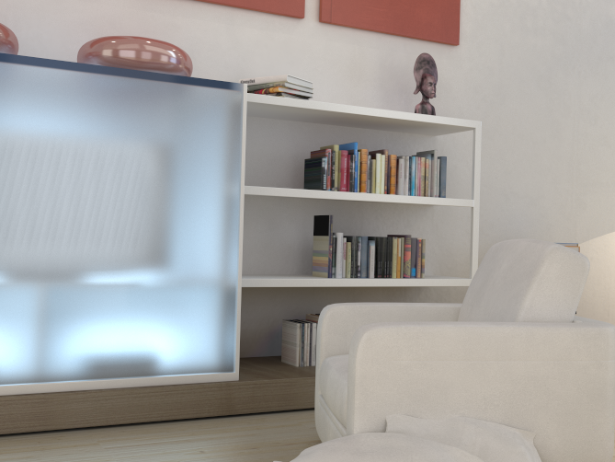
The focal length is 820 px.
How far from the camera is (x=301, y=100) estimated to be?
423cm

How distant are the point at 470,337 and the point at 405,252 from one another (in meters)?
2.04

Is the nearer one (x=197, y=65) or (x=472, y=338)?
(x=472, y=338)

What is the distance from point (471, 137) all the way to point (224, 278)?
2246 millimetres

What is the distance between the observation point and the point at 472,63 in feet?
17.4

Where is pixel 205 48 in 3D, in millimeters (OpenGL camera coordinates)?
(-555, 996, -4478)

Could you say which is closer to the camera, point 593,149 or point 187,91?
point 187,91

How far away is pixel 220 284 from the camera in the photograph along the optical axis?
3798mm

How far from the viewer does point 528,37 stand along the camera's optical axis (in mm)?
5518

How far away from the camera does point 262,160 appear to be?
463cm

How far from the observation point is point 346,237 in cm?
451

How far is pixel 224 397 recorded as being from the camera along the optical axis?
3.78 meters

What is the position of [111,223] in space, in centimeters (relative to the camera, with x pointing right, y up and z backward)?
(-85, 3, -357)

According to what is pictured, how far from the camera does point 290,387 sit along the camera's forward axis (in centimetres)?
393

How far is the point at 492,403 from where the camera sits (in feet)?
8.45

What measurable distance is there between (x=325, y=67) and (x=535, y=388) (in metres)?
2.73

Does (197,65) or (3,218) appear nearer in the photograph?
(3,218)

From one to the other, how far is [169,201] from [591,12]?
368cm

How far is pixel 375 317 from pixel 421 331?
780mm

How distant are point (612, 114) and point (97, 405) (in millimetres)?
4237

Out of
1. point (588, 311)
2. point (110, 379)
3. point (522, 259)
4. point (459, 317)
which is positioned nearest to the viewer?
point (522, 259)

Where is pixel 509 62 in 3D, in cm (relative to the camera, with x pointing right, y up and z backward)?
(136, 114, -545)

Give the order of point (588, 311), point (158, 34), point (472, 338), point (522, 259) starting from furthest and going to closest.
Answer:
point (588, 311) → point (158, 34) → point (522, 259) → point (472, 338)
